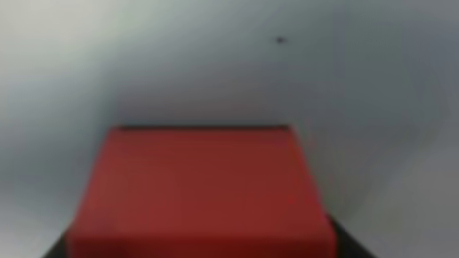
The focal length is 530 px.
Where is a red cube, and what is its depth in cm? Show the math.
Location: (201, 212)
Edge pixels: (73, 222), (329, 222)
Span in pixels = 329 - 73 = 256 px
True span ≈ 4.6 cm
Depth = focal length * true span / span in pixels = 530 * 4.6 / 256 = 9.5 cm
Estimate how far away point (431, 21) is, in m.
0.106
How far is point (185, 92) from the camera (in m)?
0.118
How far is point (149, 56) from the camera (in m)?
0.115
